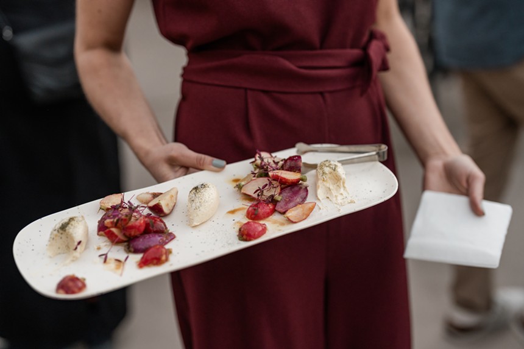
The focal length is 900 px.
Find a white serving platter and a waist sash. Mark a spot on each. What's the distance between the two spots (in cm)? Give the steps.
White serving platter: at (186, 239), depth ~ 102.7 cm
Waist sash: at (292, 67), depth ~ 114.8 cm
Difference in the image plane ~ 24.3 cm
Depth difference = 114.8 - 102.7 = 12.1 cm
Distance = sqrt(difference in the image plane**2 + depth difference**2) = sqrt(24.3**2 + 12.1**2) = 27.1 cm
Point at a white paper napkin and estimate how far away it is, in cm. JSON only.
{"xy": [457, 231], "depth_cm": 121.2}
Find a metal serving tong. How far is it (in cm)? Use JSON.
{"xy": [351, 159], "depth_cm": 113.5}
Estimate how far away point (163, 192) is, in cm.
108.5
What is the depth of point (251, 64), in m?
1.149
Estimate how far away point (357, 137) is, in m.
1.219
